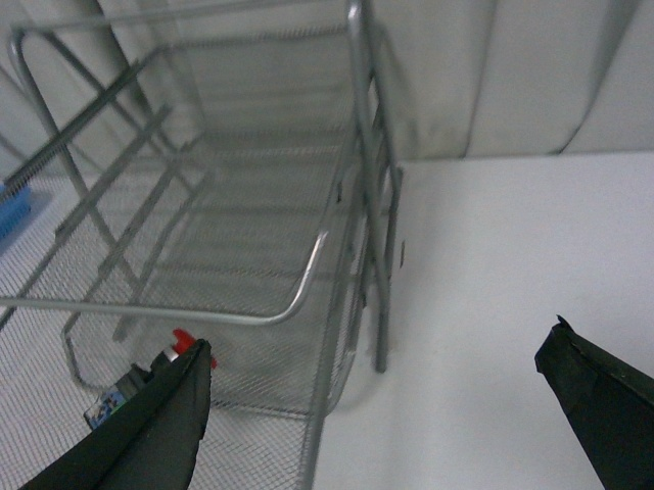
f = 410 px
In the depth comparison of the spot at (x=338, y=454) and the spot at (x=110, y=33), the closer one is the spot at (x=338, y=454).
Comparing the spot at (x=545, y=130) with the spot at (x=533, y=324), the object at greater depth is the spot at (x=545, y=130).
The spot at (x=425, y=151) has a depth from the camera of 519 mm.
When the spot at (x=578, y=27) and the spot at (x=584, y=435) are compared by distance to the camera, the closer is the spot at (x=584, y=435).
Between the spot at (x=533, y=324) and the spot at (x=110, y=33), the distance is 530 mm.
